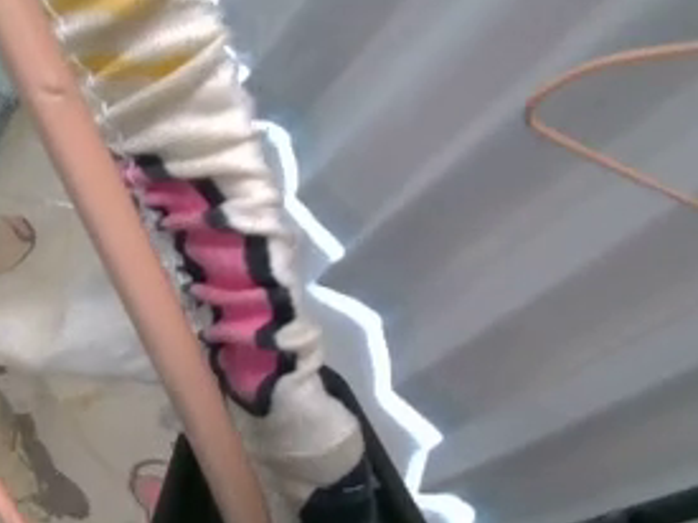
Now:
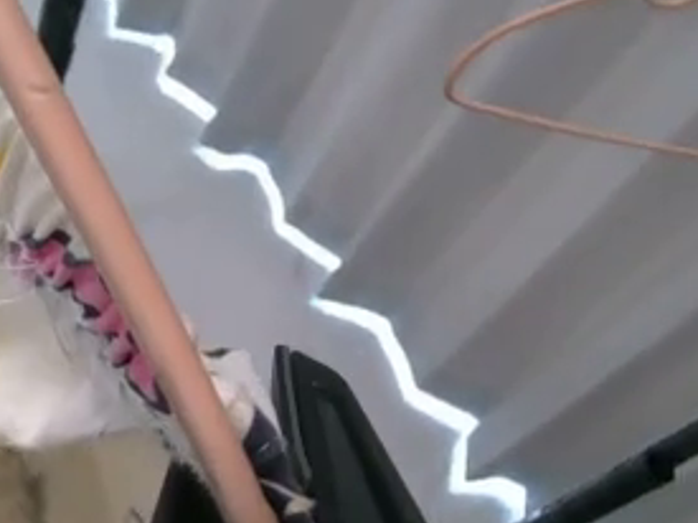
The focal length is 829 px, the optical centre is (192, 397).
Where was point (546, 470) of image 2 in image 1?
[502, 497]
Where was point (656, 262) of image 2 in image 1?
[656, 315]
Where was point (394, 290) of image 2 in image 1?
[392, 289]
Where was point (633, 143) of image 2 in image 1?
[662, 193]
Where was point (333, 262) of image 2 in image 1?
[337, 251]
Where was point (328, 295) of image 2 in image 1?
[326, 283]
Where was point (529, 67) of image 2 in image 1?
[574, 94]
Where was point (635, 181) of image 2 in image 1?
[655, 231]
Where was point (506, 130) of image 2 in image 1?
[537, 153]
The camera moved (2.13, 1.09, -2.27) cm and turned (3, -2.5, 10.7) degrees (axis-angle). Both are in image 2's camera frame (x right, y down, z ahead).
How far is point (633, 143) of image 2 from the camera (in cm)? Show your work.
In image 1: (662, 193)
Lens distortion: small
Without the rotation = (662, 193) rotated by (-3, 2.5, -10.7) degrees = (661, 146)
Shift in x = 661 − 633 = 28 px
Pixels from centre = 661 − 192 = 469 px
Depth = (focal length × move right − pixels from centre × move ahead) / shift = (829 × 2.13 − 469 × (-2.27)) / 28 = (1765.77 − (-1064.63)) / 28 = 2830.4 / 28 = 101.1 cm
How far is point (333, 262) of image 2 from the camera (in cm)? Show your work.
In image 1: (337, 251)
Lens distortion: small
Without the rotation = (337, 251) rotated by (-3, 2.5, -10.7) degrees = (347, 267)
Shift in x = 347 − 333 = 14 px
Pixels from centre = 347 − 192 = 155 px
Depth = (focal length × move right − pixels from centre × move ahead) / shift = (829 × 2.13 − 155 × (-2.27)) / 14 = (1765.77 − (-351.85)) / 14 = 2117.62 / 14 = 151.3 cm
